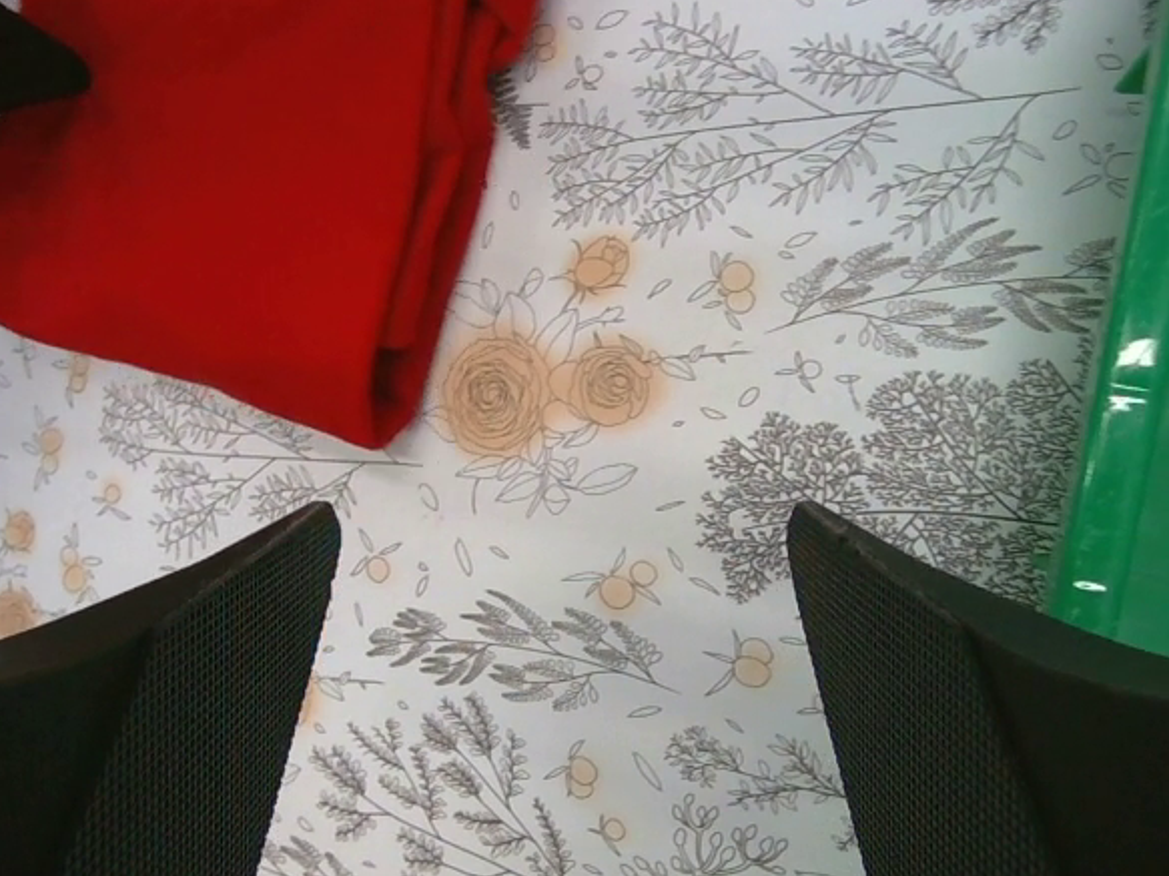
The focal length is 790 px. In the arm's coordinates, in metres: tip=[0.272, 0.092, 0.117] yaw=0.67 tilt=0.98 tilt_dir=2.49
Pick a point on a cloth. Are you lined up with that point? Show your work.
Cloth: at (249, 51)
Going straight down, the gripper lands at: (680, 500)
Gap right in the image ≈ -0.157 m
Gap up in the image ≈ 0.164 m
Image right, in the arm's axes = (cos(yaw), sin(yaw)) = (cos(0.67), sin(0.67)) = (0.784, 0.621)
Image up, in the arm's axes = (-sin(yaw), cos(yaw)) = (-0.621, 0.784)
Move = gap right × image right + gap up × image up = -0.157 × (0.784, 0.621) + 0.164 × (-0.621, 0.784) = (-0.225, 0.031) m
New position = tip + move = (0.272, 0.092) + (-0.225, 0.031) = (0.047, 0.123) m
Length of the move = √((-0.225)² + 0.031²) = 0.227 m
Lined up (within 0.02 m)? 0.227 ≥ 0.02, so no
